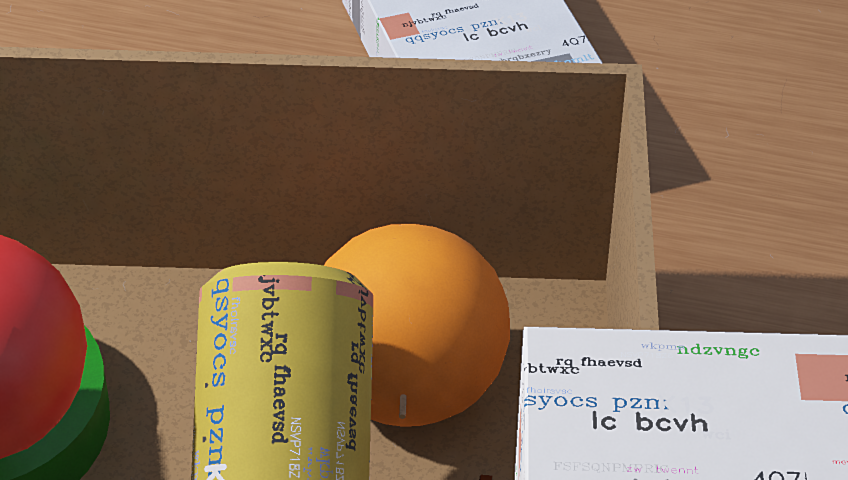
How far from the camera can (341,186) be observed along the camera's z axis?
0.846 meters

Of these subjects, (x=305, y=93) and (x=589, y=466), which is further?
(x=305, y=93)

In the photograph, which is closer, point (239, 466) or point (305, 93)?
point (239, 466)

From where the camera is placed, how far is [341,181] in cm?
84.4

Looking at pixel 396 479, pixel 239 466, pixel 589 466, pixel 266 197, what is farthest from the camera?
pixel 266 197

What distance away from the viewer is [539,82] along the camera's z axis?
0.802 metres

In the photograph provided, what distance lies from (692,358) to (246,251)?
17.63 inches

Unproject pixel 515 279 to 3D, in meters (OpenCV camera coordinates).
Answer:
(0.040, 0.017, 0.880)

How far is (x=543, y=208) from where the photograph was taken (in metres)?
0.851

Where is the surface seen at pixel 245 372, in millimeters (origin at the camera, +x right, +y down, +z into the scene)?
(-61, 45, 690)

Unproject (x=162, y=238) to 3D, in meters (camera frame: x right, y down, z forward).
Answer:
(-0.113, -0.001, 0.872)

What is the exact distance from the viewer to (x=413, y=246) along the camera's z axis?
778mm

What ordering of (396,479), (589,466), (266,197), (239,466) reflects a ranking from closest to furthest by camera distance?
(589,466)
(239,466)
(396,479)
(266,197)

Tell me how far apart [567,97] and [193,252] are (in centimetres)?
18.3

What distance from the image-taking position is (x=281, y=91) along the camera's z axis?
0.811 m

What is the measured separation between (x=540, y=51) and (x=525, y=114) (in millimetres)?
133

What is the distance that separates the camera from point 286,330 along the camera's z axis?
27.21 inches

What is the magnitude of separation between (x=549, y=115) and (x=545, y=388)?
381 mm

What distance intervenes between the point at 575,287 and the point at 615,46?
172 millimetres

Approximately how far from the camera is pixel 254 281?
2.285 ft

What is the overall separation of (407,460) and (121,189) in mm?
169

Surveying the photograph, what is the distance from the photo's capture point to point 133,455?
80.9 cm
